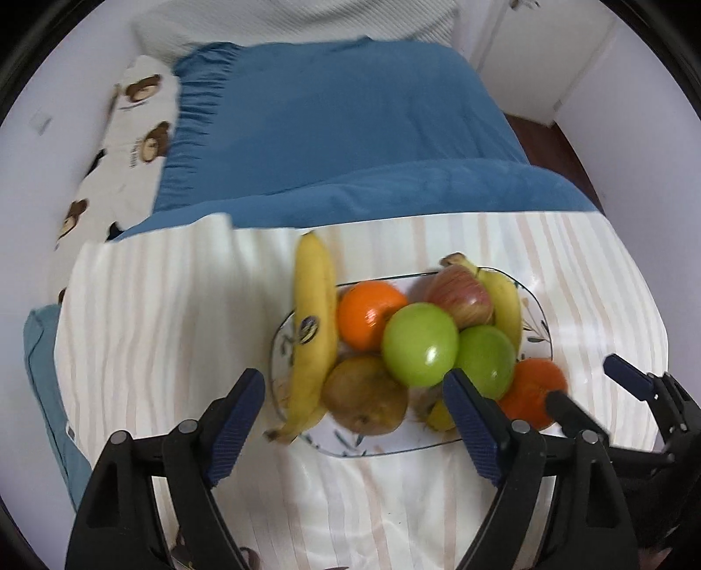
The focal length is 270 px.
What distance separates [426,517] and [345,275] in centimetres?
25.3

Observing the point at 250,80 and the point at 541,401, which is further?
the point at 250,80

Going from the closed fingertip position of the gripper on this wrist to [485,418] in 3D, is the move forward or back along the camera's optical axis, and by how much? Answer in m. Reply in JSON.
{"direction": "back", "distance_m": 0.053}

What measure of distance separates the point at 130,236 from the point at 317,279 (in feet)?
0.752

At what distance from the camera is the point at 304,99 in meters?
0.657

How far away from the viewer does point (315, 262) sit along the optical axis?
22.1cm

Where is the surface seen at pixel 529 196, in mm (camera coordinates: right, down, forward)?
(222, -122, 261)

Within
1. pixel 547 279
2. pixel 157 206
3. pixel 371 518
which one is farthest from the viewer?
pixel 157 206

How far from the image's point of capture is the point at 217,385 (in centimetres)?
20.1

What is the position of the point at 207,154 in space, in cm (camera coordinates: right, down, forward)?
(-39.2, -39.2, 60.1)

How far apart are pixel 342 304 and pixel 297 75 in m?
0.906

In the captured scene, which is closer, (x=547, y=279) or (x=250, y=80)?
(x=547, y=279)

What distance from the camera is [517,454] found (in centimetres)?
5.9

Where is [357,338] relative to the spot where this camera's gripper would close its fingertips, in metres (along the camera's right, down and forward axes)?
(0.007, -0.001, 0.075)

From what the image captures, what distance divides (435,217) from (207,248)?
0.707ft

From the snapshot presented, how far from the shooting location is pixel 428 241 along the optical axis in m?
0.243

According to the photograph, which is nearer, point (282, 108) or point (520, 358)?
point (520, 358)

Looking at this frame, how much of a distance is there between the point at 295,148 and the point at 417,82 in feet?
1.695

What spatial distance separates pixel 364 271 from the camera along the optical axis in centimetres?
24.0

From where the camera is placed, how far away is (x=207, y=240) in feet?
0.708

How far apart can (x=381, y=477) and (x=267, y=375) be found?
0.458 ft

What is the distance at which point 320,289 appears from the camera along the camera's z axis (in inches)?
8.44

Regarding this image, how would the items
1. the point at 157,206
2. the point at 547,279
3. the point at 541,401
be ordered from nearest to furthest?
1. the point at 541,401
2. the point at 547,279
3. the point at 157,206

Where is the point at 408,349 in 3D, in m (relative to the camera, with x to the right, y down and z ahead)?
(0.037, 0.034, 0.163)

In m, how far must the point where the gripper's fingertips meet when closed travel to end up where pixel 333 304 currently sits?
0.089

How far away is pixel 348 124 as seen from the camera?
642mm

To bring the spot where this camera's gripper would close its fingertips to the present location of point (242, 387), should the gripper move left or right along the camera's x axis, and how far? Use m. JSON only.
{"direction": "left", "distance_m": 0.041}
